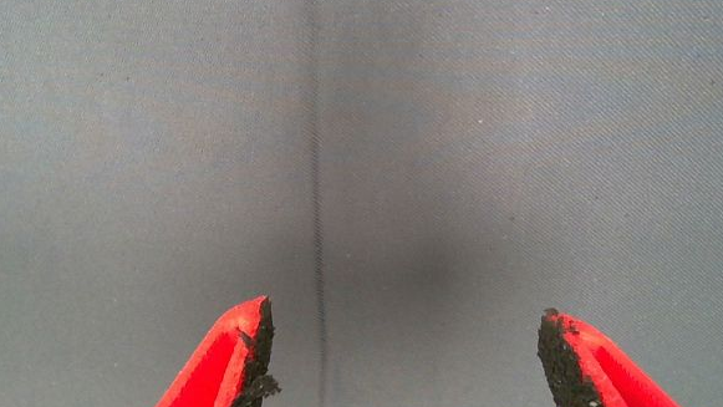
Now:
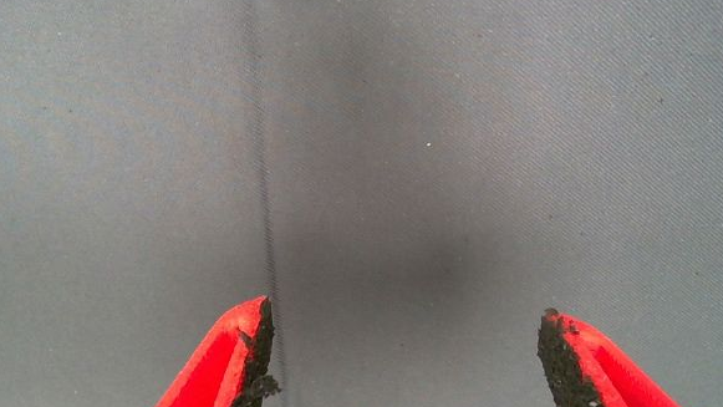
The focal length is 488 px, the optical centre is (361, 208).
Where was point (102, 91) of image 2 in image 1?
[160, 59]
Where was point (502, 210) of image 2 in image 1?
[548, 190]
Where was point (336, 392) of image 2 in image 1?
[374, 371]
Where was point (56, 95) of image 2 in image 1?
[114, 61]
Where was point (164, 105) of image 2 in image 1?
[221, 74]
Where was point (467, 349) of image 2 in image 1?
[506, 329]
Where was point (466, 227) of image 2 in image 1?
[512, 205]
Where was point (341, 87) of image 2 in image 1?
[398, 61]
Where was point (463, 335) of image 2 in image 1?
[503, 315]
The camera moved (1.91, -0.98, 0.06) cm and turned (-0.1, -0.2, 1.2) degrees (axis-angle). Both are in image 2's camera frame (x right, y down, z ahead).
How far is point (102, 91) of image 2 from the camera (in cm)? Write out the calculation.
Match in image 1: (160, 59)
Lens distortion: small
Without the rotation = (160, 59) rotated by (0.1, 0.2, -1.2) degrees = (159, 63)
Disparity in x = 159 - 102 = 57 px
Pixels from centre = 159 - 361 = -202 px
Depth = (focal length * move right - pixels from centre * move ahead) / disparity = (488 * 1.91 - (-202) * 0.06) / 57 = (932.08 - (-12.12)) / 57 = 944.2 / 57 = 16.6 cm
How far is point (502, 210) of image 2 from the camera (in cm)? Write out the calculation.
Match in image 1: (548, 190)
Lens distortion: small
Without the rotation = (548, 190) rotated by (0.1, 0.2, -1.2) degrees = (550, 185)
Disparity in x = 550 - 502 = 48 px
Pixels from centre = 550 - 361 = 189 px
Depth = (focal length * move right - pixels from centre * move ahead) / disparity = (488 * 1.91 - 189 * 0.06) / 48 = (932.08 - 11.34) / 48 = 920.74 / 48 = 19.2 cm
